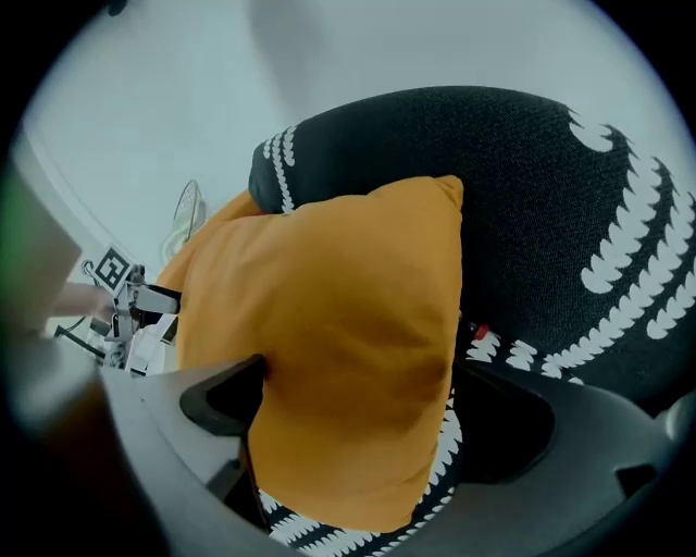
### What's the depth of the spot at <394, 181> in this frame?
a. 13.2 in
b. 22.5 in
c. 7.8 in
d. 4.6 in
c

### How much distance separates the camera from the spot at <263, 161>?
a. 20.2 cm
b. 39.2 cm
b

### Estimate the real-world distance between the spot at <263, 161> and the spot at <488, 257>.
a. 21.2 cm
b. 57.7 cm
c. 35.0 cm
b

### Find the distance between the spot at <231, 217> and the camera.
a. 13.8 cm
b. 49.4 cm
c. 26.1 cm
b

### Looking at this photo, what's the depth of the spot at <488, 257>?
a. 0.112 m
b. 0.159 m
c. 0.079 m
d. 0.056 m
b

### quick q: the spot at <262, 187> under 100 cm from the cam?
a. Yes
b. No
a

